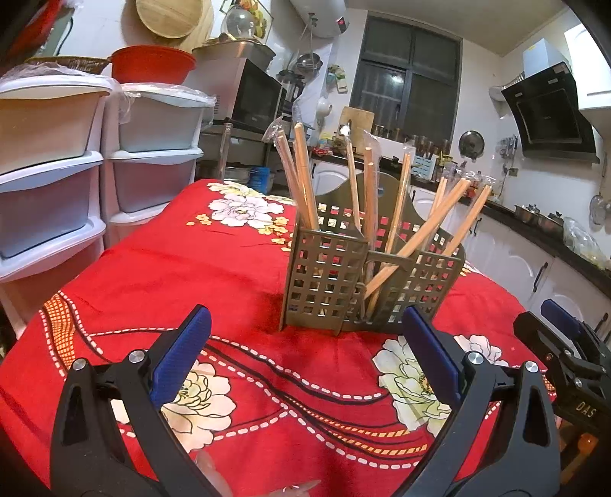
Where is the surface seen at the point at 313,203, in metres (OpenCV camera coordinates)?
(0.007, -0.032, 0.181)

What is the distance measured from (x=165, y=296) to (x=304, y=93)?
6.970ft

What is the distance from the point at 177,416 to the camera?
109 mm

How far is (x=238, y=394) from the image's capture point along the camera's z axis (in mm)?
142

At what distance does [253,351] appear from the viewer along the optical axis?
0.18 m

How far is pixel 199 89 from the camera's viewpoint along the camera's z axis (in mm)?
698

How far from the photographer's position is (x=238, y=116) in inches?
29.41

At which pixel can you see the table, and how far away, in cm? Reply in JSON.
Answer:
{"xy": [160, 268], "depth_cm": 25.3}

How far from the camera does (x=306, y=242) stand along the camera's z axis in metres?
0.19

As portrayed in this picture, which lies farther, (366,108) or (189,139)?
(366,108)

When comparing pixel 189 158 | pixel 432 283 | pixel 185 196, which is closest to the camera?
pixel 432 283

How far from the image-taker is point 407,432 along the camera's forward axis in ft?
0.40

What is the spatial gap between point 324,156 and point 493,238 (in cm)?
133.2

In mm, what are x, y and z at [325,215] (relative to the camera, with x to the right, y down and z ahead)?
(22, -31, 252)

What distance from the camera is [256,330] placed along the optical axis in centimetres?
20.9

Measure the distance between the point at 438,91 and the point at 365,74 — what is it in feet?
2.68

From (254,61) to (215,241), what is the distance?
0.79 meters

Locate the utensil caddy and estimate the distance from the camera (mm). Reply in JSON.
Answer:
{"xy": [366, 282], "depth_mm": 213}

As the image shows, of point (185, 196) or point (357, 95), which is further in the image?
point (357, 95)
